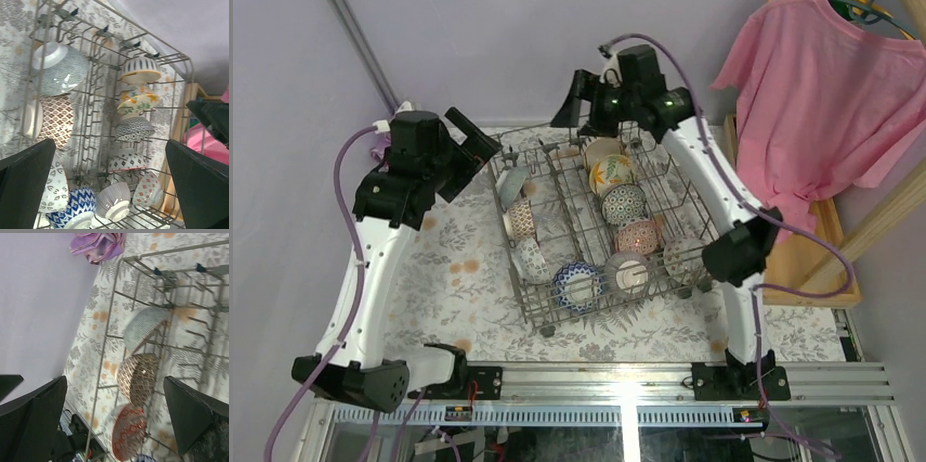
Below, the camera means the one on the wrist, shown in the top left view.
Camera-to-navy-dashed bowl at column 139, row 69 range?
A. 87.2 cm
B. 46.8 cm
B

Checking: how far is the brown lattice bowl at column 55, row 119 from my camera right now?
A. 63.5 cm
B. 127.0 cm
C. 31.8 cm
C

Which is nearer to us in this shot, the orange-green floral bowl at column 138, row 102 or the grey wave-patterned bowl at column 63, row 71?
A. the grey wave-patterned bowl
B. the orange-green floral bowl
A

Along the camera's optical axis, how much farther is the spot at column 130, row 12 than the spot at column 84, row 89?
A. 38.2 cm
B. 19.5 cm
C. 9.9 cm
C

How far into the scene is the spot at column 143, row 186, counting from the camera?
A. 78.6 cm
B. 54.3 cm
B

